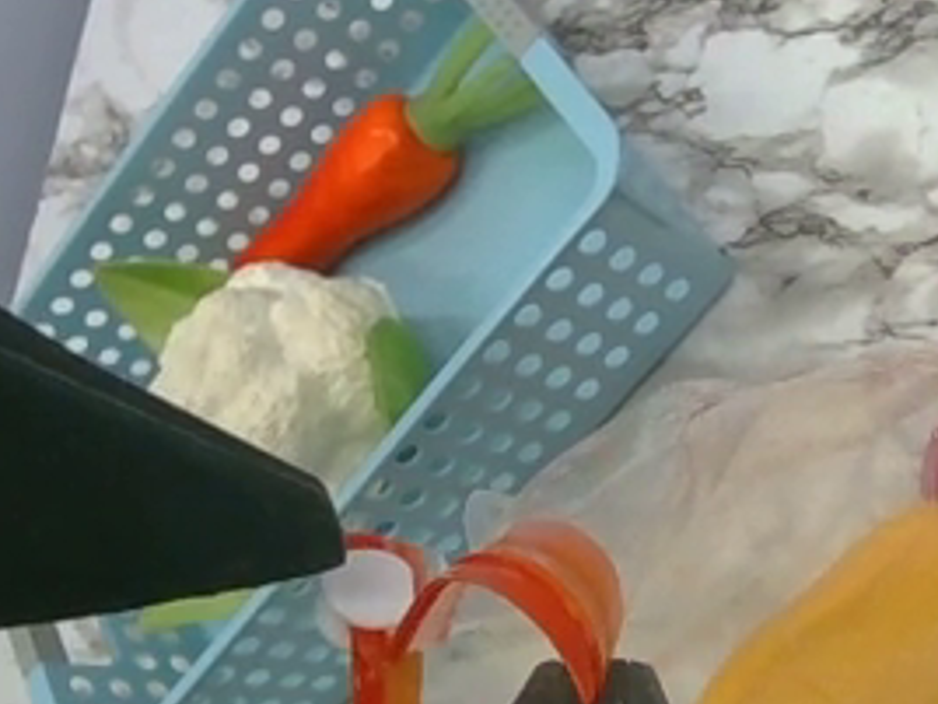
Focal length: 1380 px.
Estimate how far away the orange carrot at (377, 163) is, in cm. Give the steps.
True span ≈ 4.1 cm
Endpoints: (345, 131), (423, 211)
Span in pixels = √((423 − 345)² + (211 − 131)²) = 112 px
Distance from the camera = focal length × true span ÷ span in pixels = 1380 × 4.1 ÷ 112 = 50.5 cm
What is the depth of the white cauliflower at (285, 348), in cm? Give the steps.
True span ≈ 7.1 cm
Endpoints: (199, 302), (374, 397)
Span in pixels = √((374 − 199)² + (397 − 302)²) = 199 px
Distance from the camera = focal length × true span ÷ span in pixels = 1380 × 7.1 ÷ 199 = 49.2 cm
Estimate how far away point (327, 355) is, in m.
0.469
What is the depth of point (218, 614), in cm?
50.6
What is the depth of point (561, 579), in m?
0.142
